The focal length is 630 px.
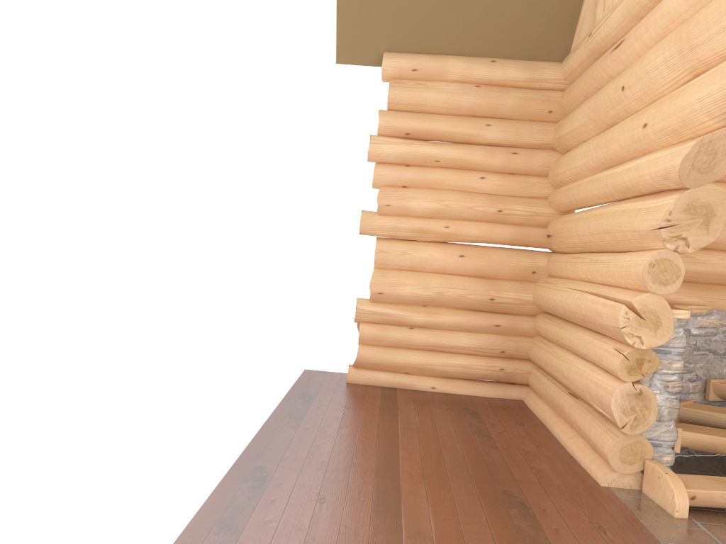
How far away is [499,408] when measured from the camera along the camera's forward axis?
25.1ft

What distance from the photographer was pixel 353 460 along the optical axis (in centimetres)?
531

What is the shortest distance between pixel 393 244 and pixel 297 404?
2.52m

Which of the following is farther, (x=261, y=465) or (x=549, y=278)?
(x=549, y=278)

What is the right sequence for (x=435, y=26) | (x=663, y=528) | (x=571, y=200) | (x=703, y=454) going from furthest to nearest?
1. (x=435, y=26)
2. (x=571, y=200)
3. (x=703, y=454)
4. (x=663, y=528)

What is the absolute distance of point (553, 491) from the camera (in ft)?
16.3

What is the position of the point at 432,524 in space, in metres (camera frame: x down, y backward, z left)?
(1.67, -4.16, -0.46)

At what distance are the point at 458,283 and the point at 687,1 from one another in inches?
170

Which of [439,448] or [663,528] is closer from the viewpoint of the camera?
[663,528]

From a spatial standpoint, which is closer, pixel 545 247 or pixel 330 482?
pixel 330 482

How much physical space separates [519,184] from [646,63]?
3143 mm

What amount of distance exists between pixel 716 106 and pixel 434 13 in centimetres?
465

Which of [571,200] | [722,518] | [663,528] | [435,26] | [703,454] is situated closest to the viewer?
[663,528]

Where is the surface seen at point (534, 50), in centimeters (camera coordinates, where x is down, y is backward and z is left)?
(-282, -801, -218)

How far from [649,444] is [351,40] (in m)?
5.89

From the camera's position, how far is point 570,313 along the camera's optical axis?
21.1ft

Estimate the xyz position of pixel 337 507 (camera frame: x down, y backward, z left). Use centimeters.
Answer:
(162, -431, 17)

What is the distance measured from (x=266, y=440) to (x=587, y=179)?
4.20 m

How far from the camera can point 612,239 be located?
19.1 feet

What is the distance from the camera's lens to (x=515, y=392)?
826cm

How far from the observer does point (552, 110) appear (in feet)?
26.3

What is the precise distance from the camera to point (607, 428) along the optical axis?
542 cm

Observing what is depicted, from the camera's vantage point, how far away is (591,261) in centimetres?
643
